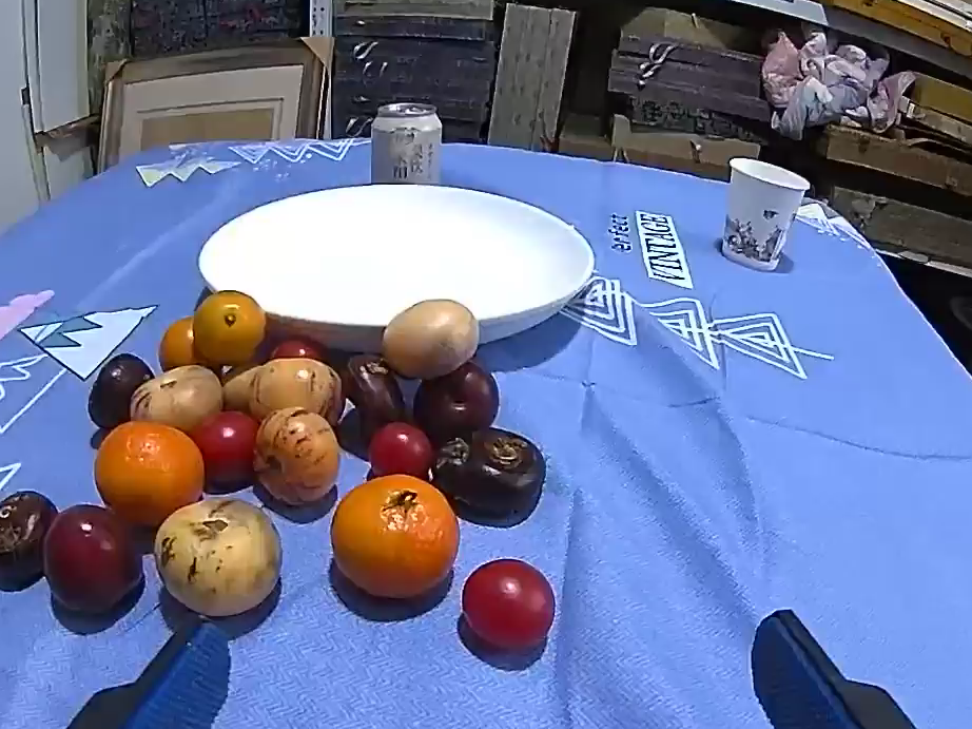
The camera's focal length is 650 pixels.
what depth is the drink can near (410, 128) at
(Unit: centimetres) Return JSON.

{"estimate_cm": 53.2}

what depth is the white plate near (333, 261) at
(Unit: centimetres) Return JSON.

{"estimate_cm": 44.7}

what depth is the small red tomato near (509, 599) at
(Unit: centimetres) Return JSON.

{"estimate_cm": 21.1}

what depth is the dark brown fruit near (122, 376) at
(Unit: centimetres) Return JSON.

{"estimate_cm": 27.7}

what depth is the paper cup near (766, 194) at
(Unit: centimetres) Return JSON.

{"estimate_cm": 48.1}

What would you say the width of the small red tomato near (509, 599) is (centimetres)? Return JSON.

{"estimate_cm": 3.0}

